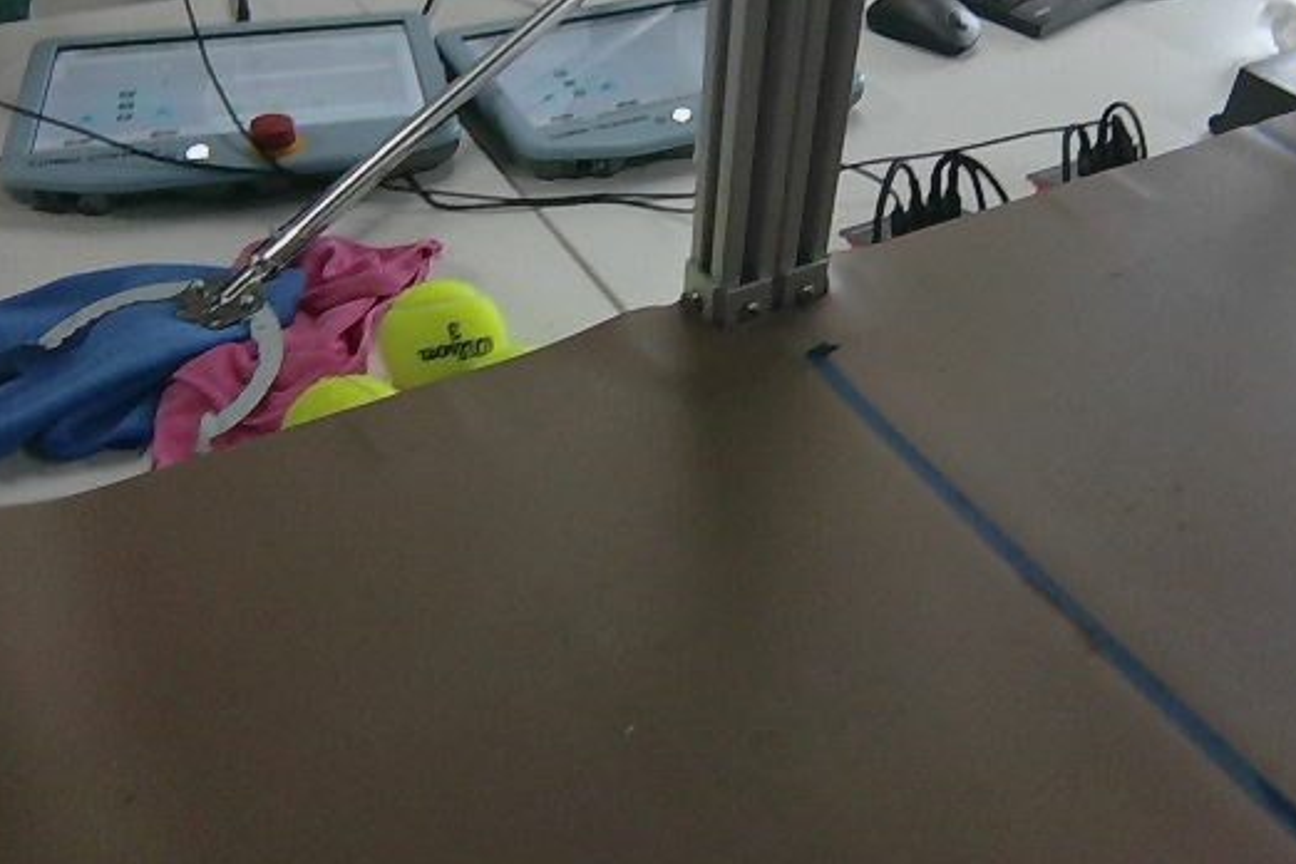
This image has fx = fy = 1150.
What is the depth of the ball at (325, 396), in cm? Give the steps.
Real span: about 4.8 cm
Edge pixels: (286, 409), (381, 380)
Apparent span = sqrt((381 - 286)^2 + (409 - 380)^2) = 99 px
Distance from the camera = focal length * real span / apparent span = 1150 * 4.8 / 99 = 55.8 cm
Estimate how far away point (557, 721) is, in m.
0.391
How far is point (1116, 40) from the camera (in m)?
1.156
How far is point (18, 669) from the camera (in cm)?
39.1
